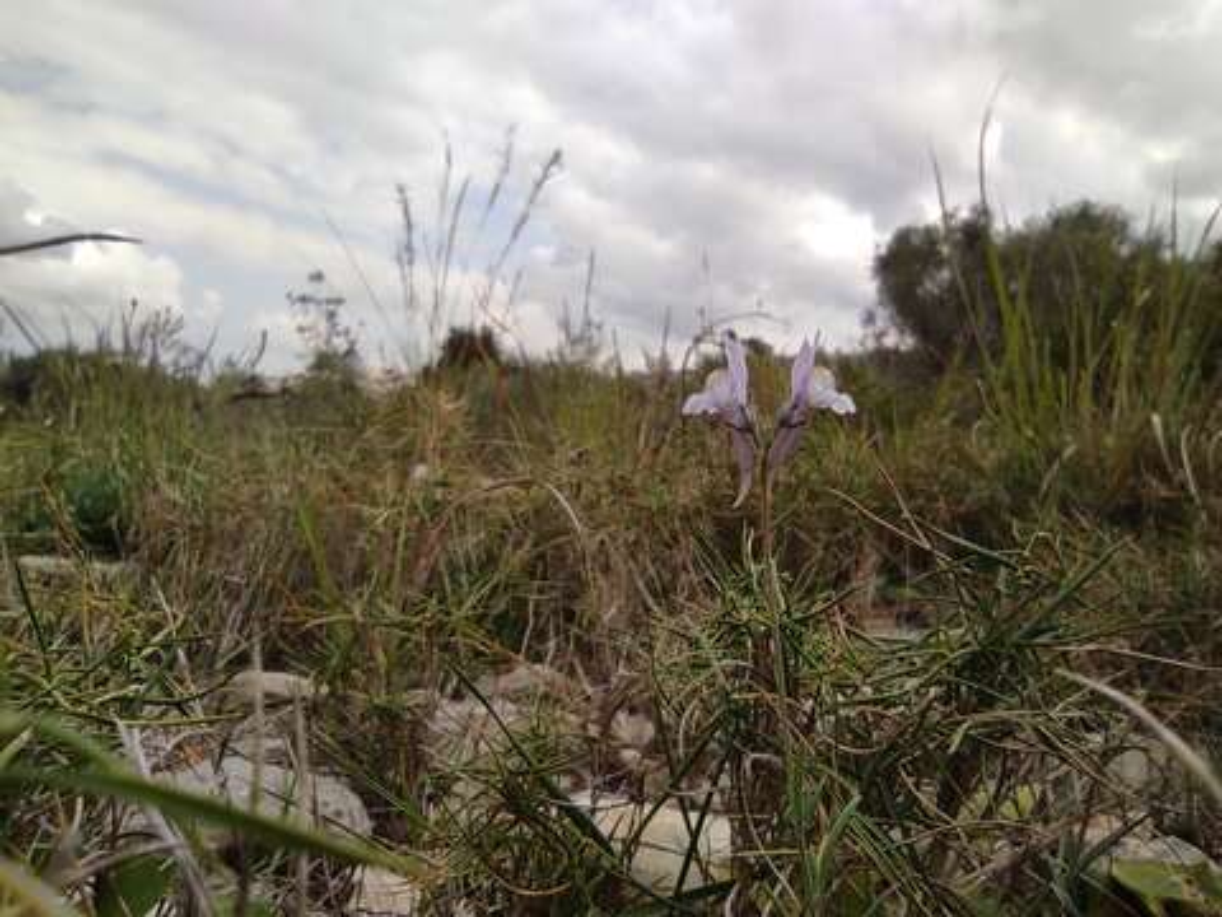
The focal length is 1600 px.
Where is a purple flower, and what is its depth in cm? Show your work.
Pixel: (729, 408)
Edges: (726, 332), (744, 497)
Size in pixels = sqrt((744 - 726)^2 + (497 - 332)^2) = 166 px
Physical size ≈ 2.5 cm
Distance from the camera = focal length * physical size / size in pixels = 1600 * 2.5 / 166 = 24.1 cm
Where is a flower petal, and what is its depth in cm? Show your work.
Pixel: (744, 462)
Edges: (742, 431), (742, 503)
Size in pixels = 503 - 431 = 72 px
Physical size ≈ 1.1 cm
Distance from the camera = focal length * physical size / size in pixels = 1600 * 1.1 / 72 = 24.4 cm
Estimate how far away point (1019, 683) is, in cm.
23.8
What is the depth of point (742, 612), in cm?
23.7
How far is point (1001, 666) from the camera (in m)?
0.24
